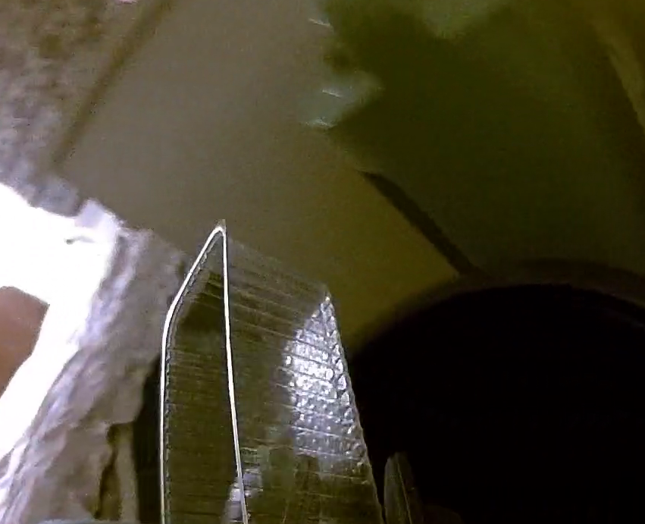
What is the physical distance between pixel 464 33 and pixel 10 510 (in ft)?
5.410

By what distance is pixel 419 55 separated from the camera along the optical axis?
0.218 metres

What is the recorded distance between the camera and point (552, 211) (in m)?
0.277

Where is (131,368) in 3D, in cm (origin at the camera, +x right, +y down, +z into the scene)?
(-35.3, 18.1, 79.8)

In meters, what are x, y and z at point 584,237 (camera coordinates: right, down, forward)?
(0.178, -0.024, 0.289)

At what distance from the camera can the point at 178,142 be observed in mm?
503

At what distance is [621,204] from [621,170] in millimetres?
25

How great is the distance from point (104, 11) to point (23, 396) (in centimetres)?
168.6

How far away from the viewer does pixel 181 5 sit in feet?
1.298

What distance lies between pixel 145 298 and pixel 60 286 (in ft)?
6.750

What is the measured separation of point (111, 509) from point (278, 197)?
21.10 inches

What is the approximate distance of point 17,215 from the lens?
7.082 feet

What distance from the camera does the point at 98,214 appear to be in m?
2.114

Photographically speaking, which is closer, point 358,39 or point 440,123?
point 358,39

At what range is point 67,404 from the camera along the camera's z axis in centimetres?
76.9

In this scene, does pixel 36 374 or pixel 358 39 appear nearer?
pixel 358 39

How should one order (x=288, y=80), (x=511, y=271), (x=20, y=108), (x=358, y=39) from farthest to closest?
(x=20, y=108) > (x=288, y=80) > (x=358, y=39) > (x=511, y=271)

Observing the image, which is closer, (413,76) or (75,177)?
(413,76)

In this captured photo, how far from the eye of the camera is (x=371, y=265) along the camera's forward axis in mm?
601

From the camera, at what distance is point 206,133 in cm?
49.3

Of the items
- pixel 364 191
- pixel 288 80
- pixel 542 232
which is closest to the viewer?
pixel 542 232

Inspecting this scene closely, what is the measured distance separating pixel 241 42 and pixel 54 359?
1851 mm

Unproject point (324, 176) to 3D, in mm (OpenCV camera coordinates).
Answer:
(2, -95, 516)
